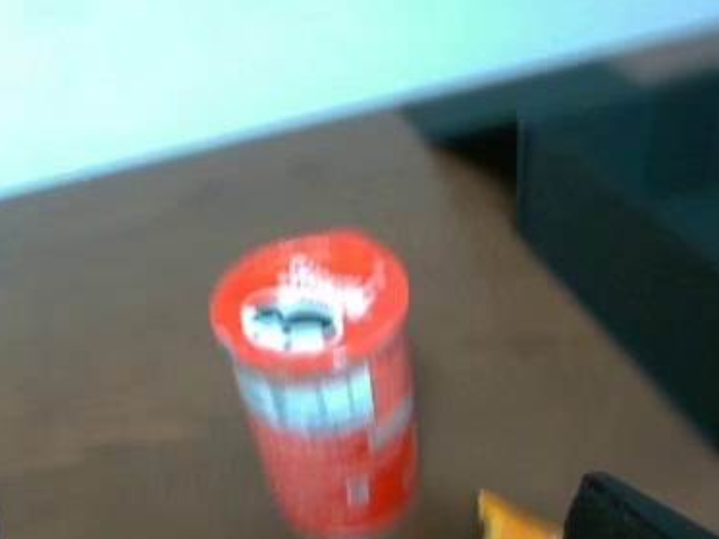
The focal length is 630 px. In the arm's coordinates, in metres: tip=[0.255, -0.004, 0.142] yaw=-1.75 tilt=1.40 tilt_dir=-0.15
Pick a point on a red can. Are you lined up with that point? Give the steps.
Red can: pixel (311, 299)
Where the gripper would land if it went straight down: below the image
Error right in the image: about 0.003 m
Error up in the image: about 0.123 m
Image right, in the arm's axes = (cos(yaw), sin(yaw)) = (cos(-1.75), sin(-1.75)) = (-0.178, -0.984)
Image up, in the arm's axes = (-sin(yaw), cos(yaw)) = (0.984, -0.178)
Move = error right * image right + error up * image up = 0.003 * (-0.178, -0.984) + 0.123 * (0.984, -0.178) = (0.120, -0.025) m
Target = tip + move = (0.255, -0.004) + (0.120, -0.025) = (0.375, -0.029) m
Distance to move = sqrt(0.120^2 + (-0.025)^2) = 0.123 m
Lined up (within 0.02 m)? 0.123 >= 0.02, so no
